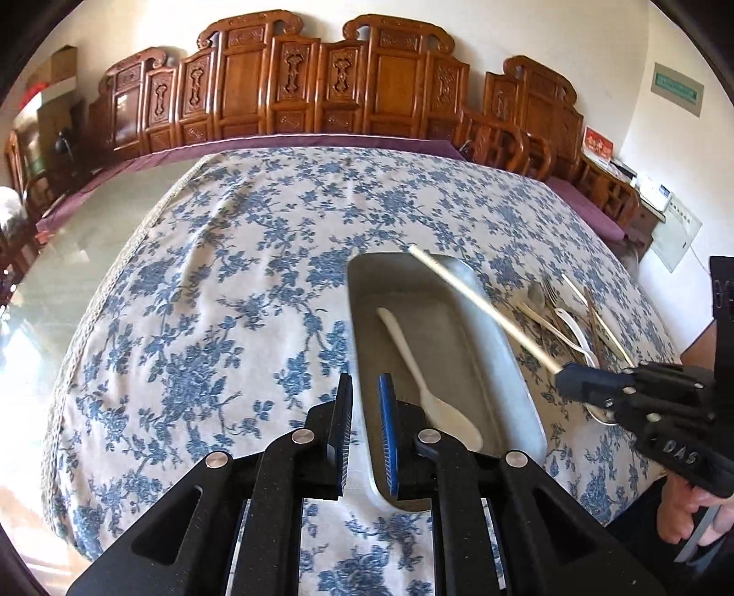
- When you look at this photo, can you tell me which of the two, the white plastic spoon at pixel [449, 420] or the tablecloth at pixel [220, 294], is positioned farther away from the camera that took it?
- The tablecloth
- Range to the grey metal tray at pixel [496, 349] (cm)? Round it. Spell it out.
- Twenty-one centimetres
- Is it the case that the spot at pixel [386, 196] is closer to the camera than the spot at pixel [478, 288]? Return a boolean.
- False
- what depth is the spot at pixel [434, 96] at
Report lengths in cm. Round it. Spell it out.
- One hundred one centimetres
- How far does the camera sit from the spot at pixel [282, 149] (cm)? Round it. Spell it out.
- Fifty-eight centimetres
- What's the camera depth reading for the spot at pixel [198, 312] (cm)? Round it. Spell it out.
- Twenty-five centimetres
